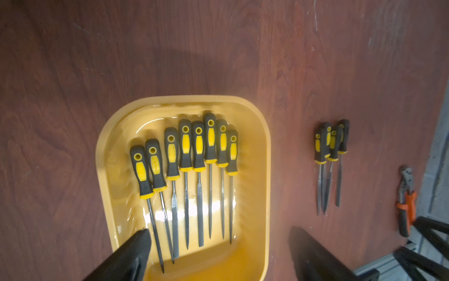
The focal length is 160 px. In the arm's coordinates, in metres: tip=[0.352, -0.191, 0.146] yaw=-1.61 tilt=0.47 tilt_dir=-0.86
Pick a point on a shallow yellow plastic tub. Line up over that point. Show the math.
Shallow yellow plastic tub: pixel (220, 260)
Going straight down, the gripper lands at: (189, 171)
Gap right in the picture ≈ 0.044 m
Gap up in the picture ≈ -0.140 m
Picture right, in the arm's axes = (cos(yaw), sin(yaw)) = (cos(-1.61), sin(-1.61)) = (-0.039, -0.999)
Picture up, in the arm's axes = (-sin(yaw), cos(yaw)) = (0.999, -0.039)
Move = gap right · picture right + gap up · picture up = 0.044 · (-0.039, -0.999) + (-0.140) · (0.999, -0.039) = (-0.142, -0.038) m
New position = tip + move = (0.352, -0.191) + (-0.142, -0.038) = (0.210, -0.229) m
Distance to move = √((-0.142)² + (-0.038)²) = 0.147 m
Lined up to begin with (within 0.02 m)? 0.147 ≥ 0.02, so no
